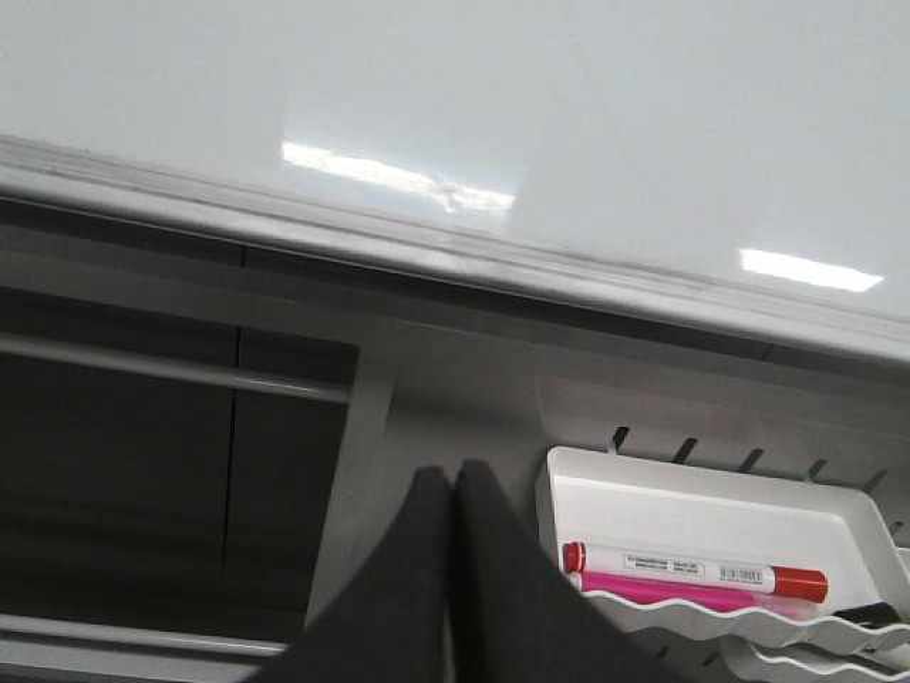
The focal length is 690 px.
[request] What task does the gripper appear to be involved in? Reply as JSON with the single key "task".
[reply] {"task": "picking up or putting away pens at a whiteboard stand"}
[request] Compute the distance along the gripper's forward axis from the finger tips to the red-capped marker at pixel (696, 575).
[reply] Approx. 19.7 cm
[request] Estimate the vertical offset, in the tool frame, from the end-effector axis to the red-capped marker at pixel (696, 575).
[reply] Down: 17.9 cm
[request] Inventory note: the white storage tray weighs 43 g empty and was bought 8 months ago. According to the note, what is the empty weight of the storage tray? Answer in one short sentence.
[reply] The storage tray weighs 43 g when empty.
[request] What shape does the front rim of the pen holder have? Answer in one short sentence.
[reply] The front rim has a wavy, scalloped edge.
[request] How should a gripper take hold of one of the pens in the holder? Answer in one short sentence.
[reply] Close the jaws gently across the middle of its barrel and lift it clear of the holder's front edge.
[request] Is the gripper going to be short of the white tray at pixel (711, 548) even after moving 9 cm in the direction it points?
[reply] Yes
